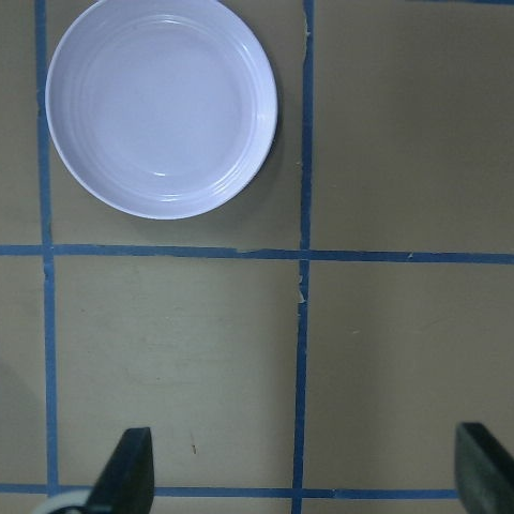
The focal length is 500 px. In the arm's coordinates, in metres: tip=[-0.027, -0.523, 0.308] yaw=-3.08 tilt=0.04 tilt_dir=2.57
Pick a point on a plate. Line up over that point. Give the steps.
Plate: at (163, 102)
Where the gripper would land: (265, 276)
Offset right in the picture ≈ -0.091 m
Offset up in the picture ≈ 0.163 m
Picture right, in the arm's axes = (cos(yaw), sin(yaw)) = (cos(-3.08), sin(-3.08)) = (-0.998, -0.062)
Picture up, in the arm's axes = (-sin(yaw), cos(yaw)) = (0.062, -0.998)
Move = offset right × picture right + offset up × picture up = -0.091 × (-0.998, -0.062) + 0.163 × (0.062, -0.998) = (0.101, -0.157) m
Target = tip + move = (-0.027, -0.523) + (0.101, -0.157) = (0.074, -0.680) m
Distance to move = √(0.101² + (-0.157)²) = 0.187 m
Already lined up (within 0.02 m)? 0.187 ≥ 0.02, so no
